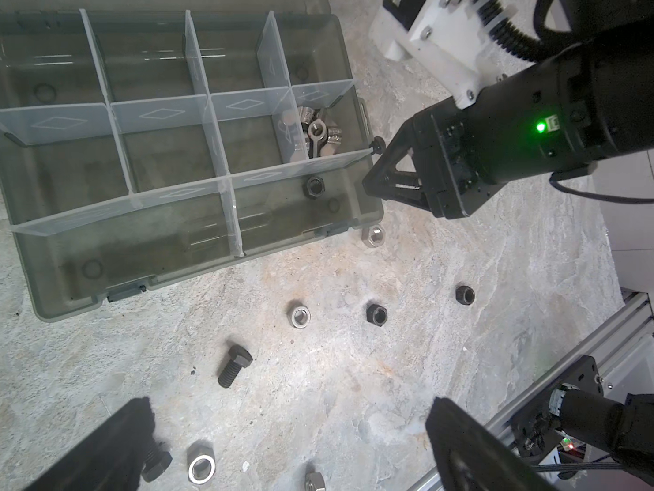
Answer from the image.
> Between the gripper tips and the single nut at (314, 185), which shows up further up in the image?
the single nut at (314, 185)
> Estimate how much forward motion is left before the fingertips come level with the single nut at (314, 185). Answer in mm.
258
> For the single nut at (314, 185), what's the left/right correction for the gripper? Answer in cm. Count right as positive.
+2.9
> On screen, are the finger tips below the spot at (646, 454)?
no
